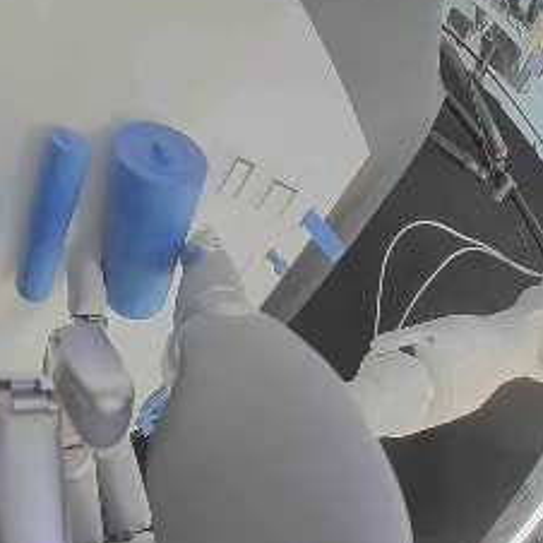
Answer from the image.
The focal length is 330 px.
The point at (44, 99) — depth, in millimeters? Roughly is fine. 71
Tell me if the point at (231, 63) is nearer to the camera than 200 mm. (Y/N) Y
How distant is the point at (294, 15) from the point at (291, 207), in millimeters? Roughly is fine. 144
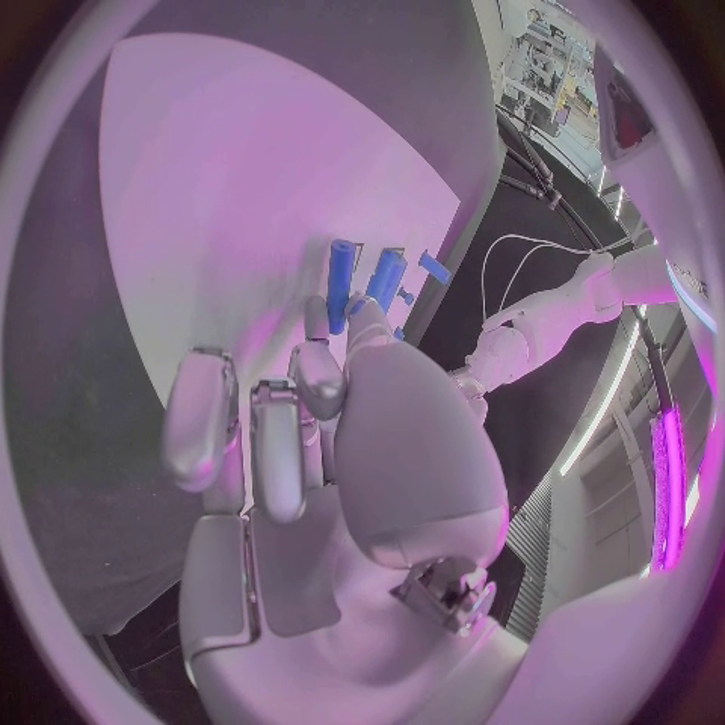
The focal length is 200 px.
The point at (470, 314) — depth, in millimeters? Roughly is fine. 657
Tell me if the point at (426, 230) is nearer to the camera than 540 mm. (Y/N) Y
How distant is the point at (470, 314) from the point at (283, 153), in millimeters? Roughly is fine. 743
